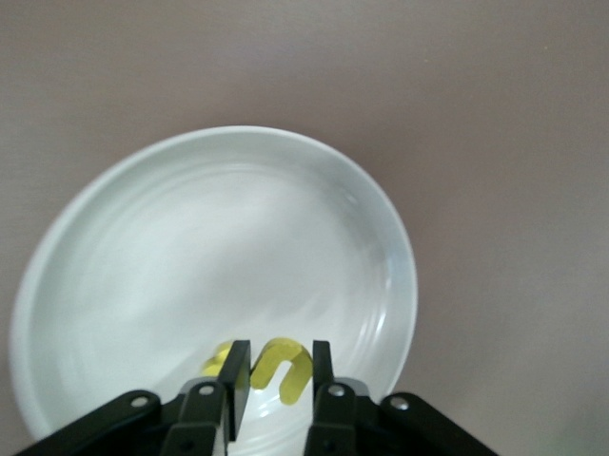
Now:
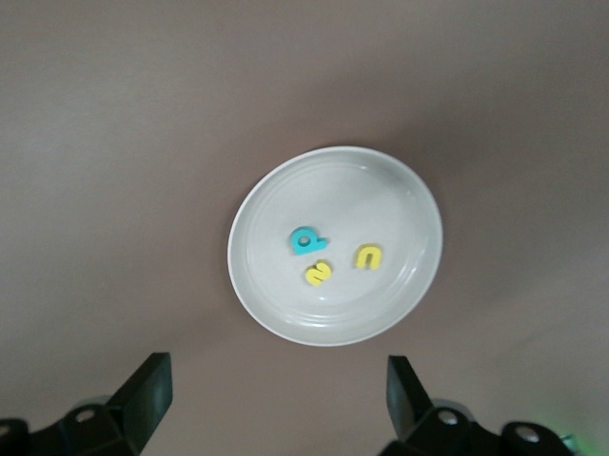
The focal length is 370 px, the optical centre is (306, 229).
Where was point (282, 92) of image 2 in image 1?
[97, 59]
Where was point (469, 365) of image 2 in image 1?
[485, 436]
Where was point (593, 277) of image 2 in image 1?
[589, 272]
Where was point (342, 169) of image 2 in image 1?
[233, 177]
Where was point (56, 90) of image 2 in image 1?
out of view
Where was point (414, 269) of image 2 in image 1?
[383, 317]
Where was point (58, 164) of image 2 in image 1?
out of view
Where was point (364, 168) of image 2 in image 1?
[271, 169]
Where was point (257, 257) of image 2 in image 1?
[109, 369]
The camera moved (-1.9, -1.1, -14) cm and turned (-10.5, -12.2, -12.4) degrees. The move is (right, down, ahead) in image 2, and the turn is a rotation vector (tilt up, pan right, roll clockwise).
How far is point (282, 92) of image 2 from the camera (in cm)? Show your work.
Match in image 1: (97, 59)
Lens distortion: small
Without the rotation = (97, 59) rotated by (10.5, 12.2, 12.4) degrees = (222, -48)
Parallax in y = -48 - 92 = -140 px
Pixels from centre = -48 - 229 = -277 px
Depth = (focal length * move down - pixels from centre * move ahead) / parallax = (370 * (-1.1) - (-277) * (-14)) / (-140) = (-407 - 3878) / (-140) = -4285 / (-140) = 30.6 cm
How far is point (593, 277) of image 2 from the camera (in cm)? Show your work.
Match in image 1: (589, 272)
Lens distortion: small
Without the rotation = (589, 272) rotated by (10.5, 12.2, 12.4) degrees = (718, 287)
Parallax in x = 718 - 593 = 125 px
Pixels from centre = 718 - 306 = 412 px
Depth = (focal length * move right - pixels from centre * move ahead) / parallax = (370 * (-1.9) - 412 * (-14)) / 125 = (-703 - (-5768)) / 125 = 5065 / 125 = 40.5 cm
